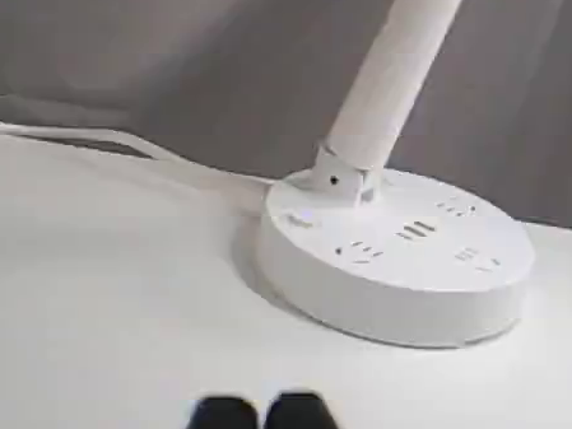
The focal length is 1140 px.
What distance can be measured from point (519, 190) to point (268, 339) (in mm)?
1067

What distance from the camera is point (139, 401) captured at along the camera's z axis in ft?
1.607

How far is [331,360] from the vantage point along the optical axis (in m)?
0.546

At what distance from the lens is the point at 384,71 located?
0.593 metres

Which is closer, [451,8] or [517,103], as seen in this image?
[451,8]

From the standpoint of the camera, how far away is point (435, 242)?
609 mm

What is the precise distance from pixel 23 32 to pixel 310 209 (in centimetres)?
101.1

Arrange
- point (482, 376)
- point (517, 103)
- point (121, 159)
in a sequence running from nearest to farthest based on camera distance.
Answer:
point (482, 376)
point (121, 159)
point (517, 103)

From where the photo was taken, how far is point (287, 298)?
1.925 feet

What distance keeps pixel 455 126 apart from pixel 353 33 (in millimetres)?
188

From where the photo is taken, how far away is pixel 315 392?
0.518 meters

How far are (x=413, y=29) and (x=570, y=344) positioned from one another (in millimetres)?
181

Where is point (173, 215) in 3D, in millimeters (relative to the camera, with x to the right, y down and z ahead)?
(-65, 1, 661)

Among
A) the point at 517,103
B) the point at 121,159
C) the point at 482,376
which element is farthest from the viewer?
the point at 517,103

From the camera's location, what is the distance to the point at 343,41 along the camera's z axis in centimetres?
149.4

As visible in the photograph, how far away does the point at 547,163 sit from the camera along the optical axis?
154.8 centimetres

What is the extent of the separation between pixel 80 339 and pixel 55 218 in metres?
0.125

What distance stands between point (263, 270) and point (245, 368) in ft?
0.286

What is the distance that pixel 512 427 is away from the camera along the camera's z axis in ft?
1.707

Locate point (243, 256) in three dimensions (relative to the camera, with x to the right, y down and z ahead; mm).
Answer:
(-23, 23, 628)

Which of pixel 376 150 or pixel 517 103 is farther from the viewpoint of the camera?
pixel 517 103

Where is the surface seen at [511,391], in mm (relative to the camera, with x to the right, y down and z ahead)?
(106, 84, 548)

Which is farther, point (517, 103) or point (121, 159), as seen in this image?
point (517, 103)
